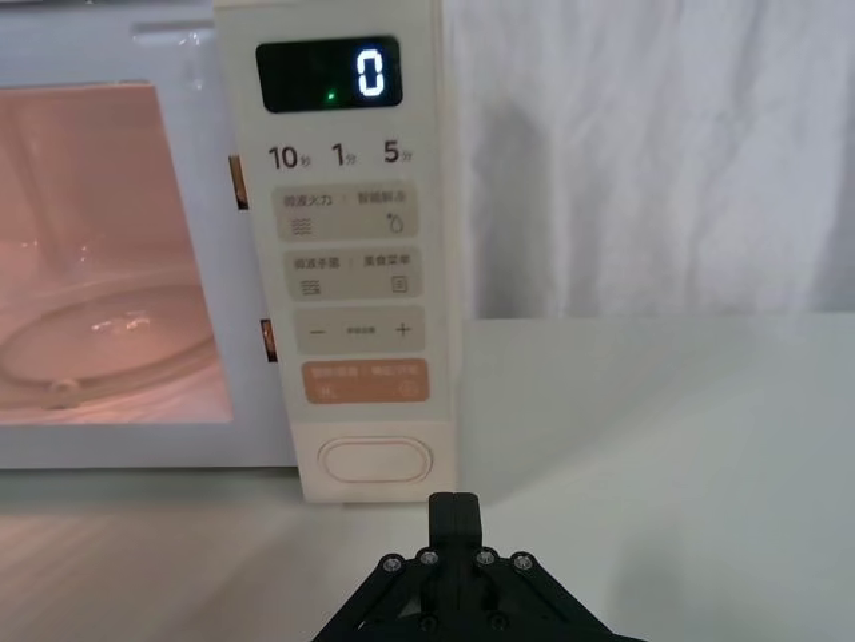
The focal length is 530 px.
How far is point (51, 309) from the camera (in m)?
0.45
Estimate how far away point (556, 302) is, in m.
0.58
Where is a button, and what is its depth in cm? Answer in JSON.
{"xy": [374, 459], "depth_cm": 26.5}
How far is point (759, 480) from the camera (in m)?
0.30
